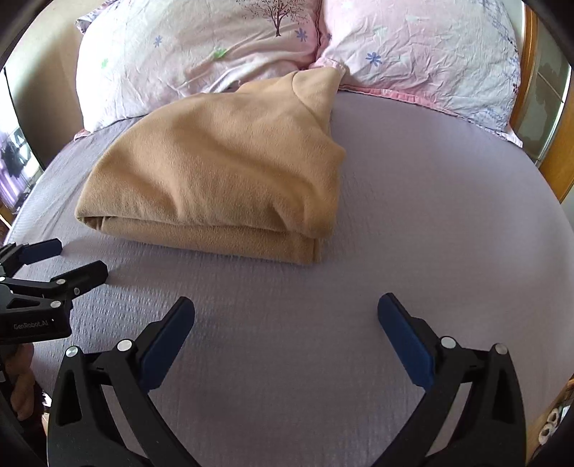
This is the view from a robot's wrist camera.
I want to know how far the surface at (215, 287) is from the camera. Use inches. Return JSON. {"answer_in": 4.9}
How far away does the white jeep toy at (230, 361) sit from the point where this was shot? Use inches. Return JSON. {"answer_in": null}
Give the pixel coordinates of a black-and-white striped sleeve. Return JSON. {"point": null}
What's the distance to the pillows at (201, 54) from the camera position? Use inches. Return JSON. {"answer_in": 9.1}
